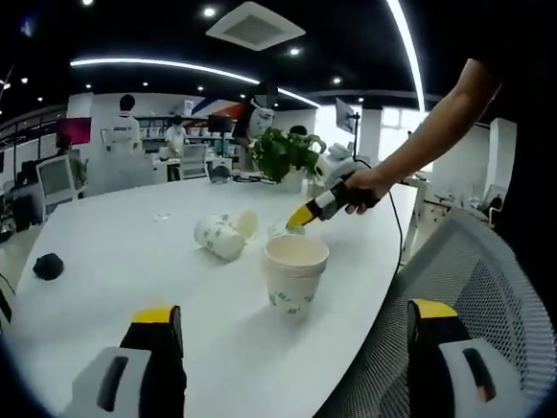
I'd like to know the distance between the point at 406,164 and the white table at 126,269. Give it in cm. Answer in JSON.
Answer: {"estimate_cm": 57.7}
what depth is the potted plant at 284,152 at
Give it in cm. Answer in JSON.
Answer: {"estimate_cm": 83.6}
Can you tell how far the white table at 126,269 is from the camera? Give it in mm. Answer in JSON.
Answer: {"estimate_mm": 284}
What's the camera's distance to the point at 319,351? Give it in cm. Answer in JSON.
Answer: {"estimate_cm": 18.4}
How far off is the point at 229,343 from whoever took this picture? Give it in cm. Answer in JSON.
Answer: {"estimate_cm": 19.0}
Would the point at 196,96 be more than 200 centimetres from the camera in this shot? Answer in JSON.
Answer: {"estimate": true}
